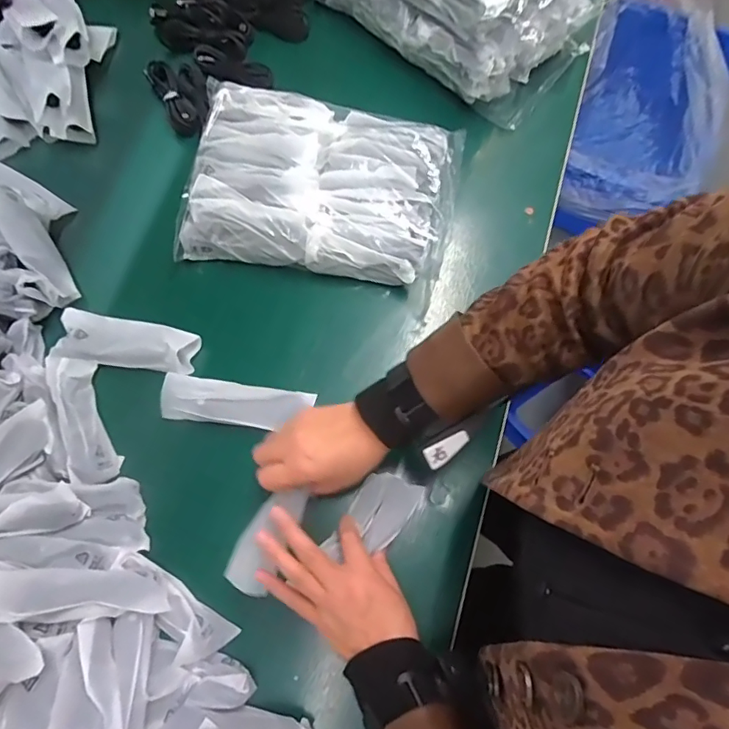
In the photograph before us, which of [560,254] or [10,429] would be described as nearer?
[560,254]

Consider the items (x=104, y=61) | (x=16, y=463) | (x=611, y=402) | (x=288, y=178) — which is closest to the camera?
(x=611, y=402)

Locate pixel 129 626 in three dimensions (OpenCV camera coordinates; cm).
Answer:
(-21.0, 23.5, 43.4)

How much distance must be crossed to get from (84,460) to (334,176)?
406mm

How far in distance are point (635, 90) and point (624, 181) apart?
49.8 centimetres

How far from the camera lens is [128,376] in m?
0.554

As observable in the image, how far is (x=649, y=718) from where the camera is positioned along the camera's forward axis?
0.180 m

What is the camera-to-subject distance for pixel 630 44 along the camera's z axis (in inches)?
58.93

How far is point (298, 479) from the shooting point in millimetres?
445

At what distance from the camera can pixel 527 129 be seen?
2.270 feet

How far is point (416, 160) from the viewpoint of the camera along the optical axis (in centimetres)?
60.0

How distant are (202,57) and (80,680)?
2.343ft

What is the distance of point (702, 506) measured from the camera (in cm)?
20.3

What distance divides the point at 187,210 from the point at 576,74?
0.543 m

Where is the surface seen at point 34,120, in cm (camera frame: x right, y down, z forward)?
(-40.0, -29.4, 62.4)

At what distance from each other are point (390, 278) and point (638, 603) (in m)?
0.434

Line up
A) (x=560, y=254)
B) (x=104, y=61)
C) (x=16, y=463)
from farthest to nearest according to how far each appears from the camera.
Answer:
1. (x=104, y=61)
2. (x=16, y=463)
3. (x=560, y=254)

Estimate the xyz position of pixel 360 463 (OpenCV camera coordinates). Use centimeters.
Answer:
(-0.4, 8.7, 44.0)

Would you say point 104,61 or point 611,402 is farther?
point 104,61

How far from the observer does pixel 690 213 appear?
0.991 ft

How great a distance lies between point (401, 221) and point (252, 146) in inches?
7.23

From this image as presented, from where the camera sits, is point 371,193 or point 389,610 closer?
point 389,610

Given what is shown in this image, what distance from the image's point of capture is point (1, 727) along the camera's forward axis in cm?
36.2
